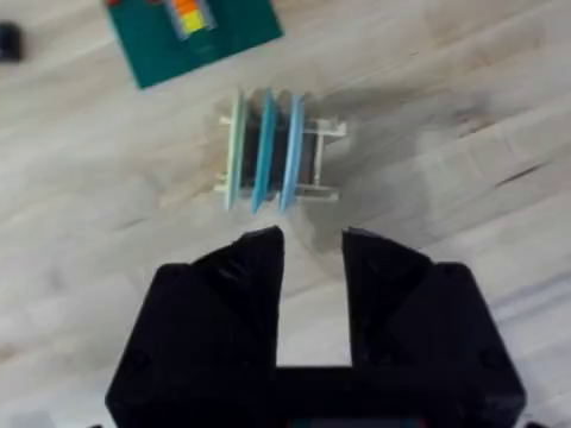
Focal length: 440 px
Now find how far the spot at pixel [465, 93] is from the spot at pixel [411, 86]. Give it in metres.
0.056
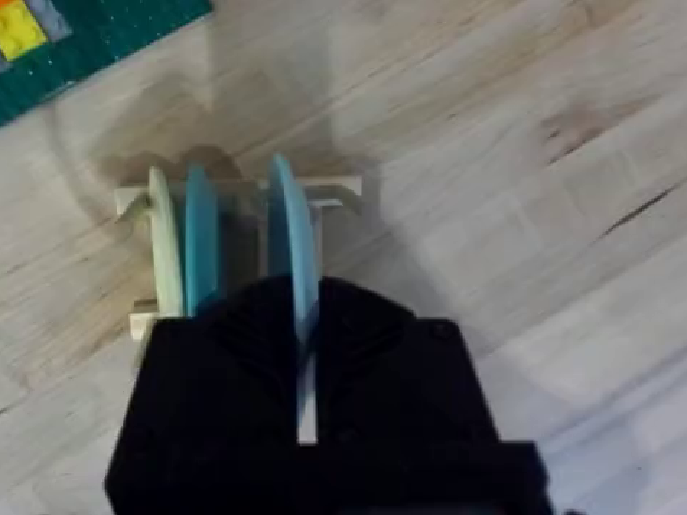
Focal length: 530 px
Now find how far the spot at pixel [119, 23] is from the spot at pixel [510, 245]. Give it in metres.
0.247
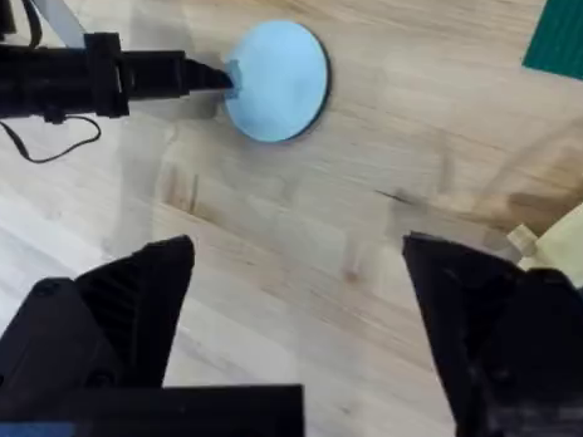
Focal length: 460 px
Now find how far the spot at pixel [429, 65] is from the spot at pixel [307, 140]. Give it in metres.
0.126
